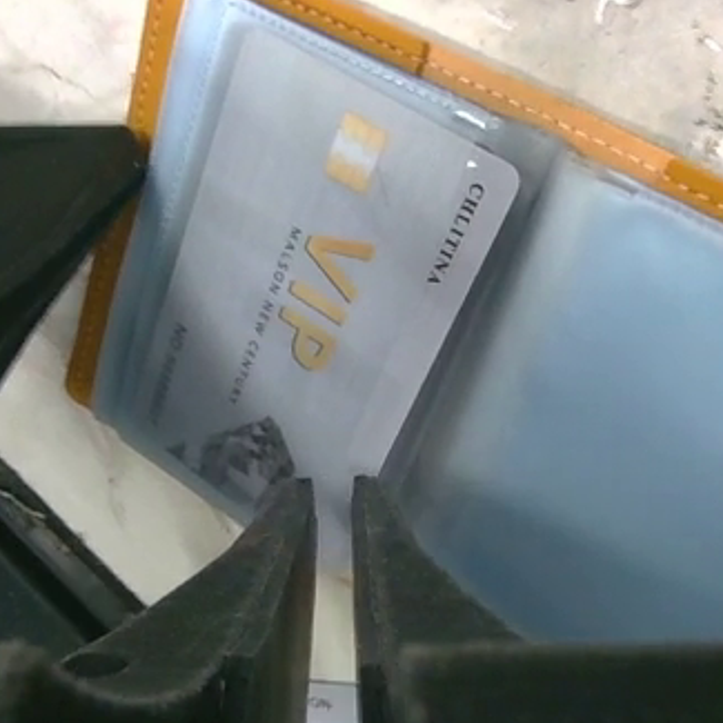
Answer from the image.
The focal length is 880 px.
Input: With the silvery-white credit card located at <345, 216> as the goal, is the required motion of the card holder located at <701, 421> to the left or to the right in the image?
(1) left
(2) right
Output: 1
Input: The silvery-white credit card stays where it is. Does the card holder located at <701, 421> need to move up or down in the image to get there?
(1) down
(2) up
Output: 2
